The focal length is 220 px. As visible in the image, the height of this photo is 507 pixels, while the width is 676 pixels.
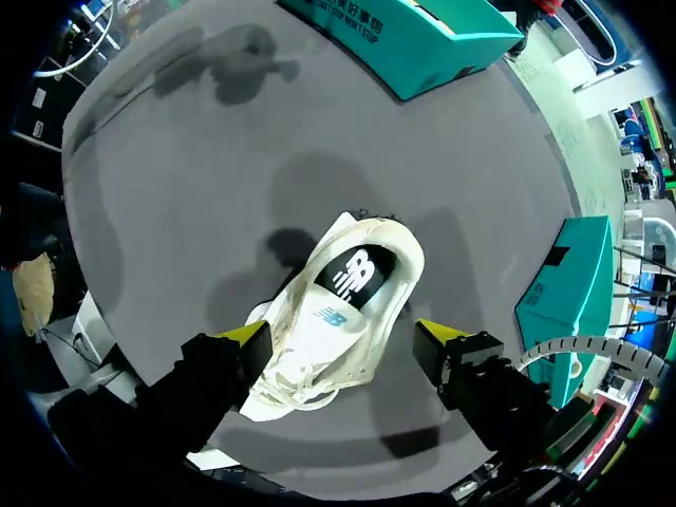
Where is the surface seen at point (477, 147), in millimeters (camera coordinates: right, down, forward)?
(219, -156, 292)

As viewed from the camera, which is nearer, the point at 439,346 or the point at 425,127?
the point at 439,346

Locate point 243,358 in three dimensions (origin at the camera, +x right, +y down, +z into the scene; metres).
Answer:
(-0.038, 0.044, 0.071)

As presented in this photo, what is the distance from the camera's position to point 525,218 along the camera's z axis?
311mm

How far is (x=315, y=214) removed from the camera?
0.26m

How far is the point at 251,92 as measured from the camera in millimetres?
239

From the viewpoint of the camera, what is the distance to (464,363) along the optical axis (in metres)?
0.06

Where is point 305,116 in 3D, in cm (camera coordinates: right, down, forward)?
(-4.8, -16.2, 25.2)

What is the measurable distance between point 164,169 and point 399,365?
0.43 metres

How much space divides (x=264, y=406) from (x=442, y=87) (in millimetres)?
516

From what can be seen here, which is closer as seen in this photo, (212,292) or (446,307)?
(212,292)

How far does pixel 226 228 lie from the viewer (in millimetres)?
241

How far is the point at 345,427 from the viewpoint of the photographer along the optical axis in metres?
0.27

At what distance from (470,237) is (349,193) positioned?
0.19 metres

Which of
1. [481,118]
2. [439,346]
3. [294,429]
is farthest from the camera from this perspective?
[481,118]

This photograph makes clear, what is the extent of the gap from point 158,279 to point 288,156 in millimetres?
240

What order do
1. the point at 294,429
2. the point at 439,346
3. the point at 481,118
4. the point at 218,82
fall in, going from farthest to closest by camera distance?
1. the point at 481,118
2. the point at 294,429
3. the point at 218,82
4. the point at 439,346

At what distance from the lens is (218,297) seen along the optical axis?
240 millimetres

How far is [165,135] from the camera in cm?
22.0

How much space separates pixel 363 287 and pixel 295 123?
215mm

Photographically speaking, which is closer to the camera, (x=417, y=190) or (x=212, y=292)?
(x=212, y=292)

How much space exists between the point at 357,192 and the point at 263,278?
0.15 meters

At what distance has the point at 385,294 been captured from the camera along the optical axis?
207 mm
